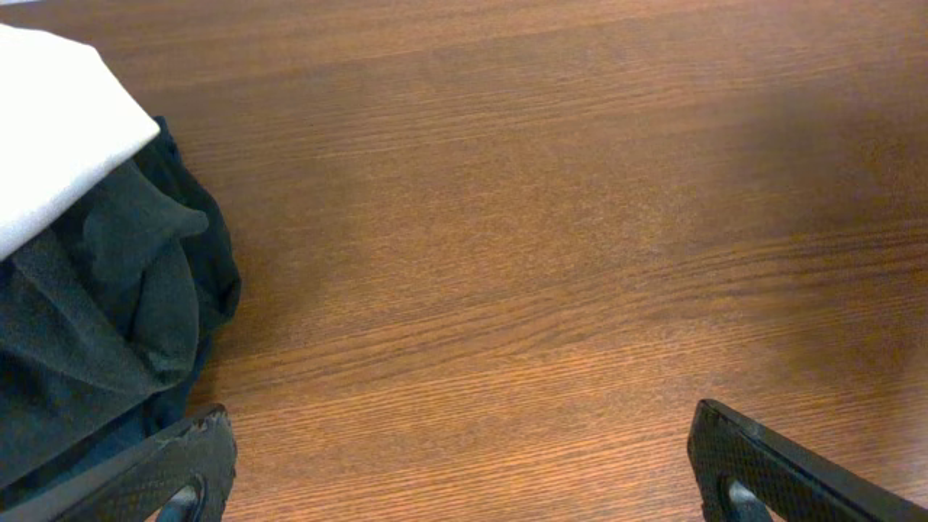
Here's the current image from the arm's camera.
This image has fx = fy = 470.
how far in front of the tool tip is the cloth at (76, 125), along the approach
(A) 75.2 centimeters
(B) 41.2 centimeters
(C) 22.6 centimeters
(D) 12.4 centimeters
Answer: D
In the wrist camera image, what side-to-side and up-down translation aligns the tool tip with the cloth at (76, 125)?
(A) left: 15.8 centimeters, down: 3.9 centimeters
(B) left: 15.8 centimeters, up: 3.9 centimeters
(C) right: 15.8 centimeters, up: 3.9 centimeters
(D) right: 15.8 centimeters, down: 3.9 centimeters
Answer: B
